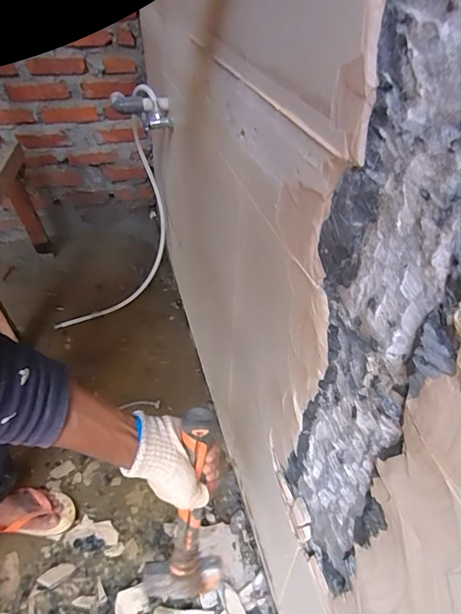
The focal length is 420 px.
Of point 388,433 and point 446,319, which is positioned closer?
point 446,319

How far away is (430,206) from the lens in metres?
0.255

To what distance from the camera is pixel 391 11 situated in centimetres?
25.2

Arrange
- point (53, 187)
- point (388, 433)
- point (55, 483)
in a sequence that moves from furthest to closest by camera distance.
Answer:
point (53, 187), point (55, 483), point (388, 433)

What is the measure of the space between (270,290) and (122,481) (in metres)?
0.685

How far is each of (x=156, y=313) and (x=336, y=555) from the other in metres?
0.997

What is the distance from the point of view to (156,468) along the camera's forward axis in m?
0.446

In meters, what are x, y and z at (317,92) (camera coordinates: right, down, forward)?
(0.069, -0.169, 0.333)

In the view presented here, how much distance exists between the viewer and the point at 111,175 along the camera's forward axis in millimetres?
1602

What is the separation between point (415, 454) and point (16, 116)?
5.085 ft

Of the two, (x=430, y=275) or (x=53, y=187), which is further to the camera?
(x=53, y=187)

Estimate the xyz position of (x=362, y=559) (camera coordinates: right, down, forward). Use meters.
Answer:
(0.123, 0.237, 0.395)

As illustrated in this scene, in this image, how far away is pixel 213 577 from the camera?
55.8cm

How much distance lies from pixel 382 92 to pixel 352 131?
0.104ft

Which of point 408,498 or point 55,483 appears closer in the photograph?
point 408,498

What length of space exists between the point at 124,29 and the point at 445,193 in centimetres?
141.1

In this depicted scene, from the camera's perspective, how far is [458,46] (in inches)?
8.75

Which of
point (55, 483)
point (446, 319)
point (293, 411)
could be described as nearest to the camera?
point (446, 319)

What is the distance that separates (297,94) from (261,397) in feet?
1.390

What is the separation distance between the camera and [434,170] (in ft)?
0.814

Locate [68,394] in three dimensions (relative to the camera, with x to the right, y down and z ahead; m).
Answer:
(-0.153, 0.083, 0.397)

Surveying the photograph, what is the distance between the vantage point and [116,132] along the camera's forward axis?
1.504m

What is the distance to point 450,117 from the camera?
0.231 m
